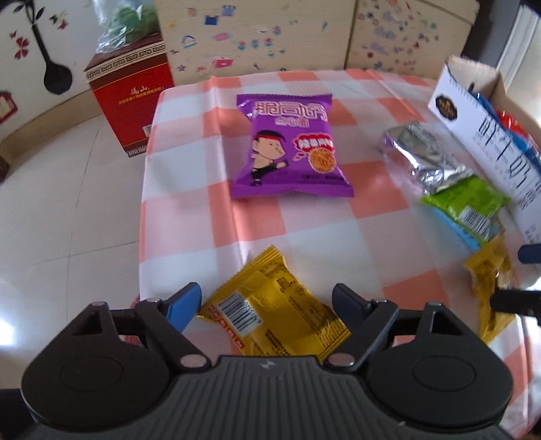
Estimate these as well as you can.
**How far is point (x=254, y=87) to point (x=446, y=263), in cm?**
29.3 centimetres

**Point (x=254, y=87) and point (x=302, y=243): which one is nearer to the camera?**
point (x=302, y=243)

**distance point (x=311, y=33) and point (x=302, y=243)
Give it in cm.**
30.4 centimetres

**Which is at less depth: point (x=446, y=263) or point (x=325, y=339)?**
point (x=325, y=339)

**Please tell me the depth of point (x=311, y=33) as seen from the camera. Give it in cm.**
27.5 centimetres

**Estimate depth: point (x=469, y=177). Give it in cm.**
18.0 centimetres

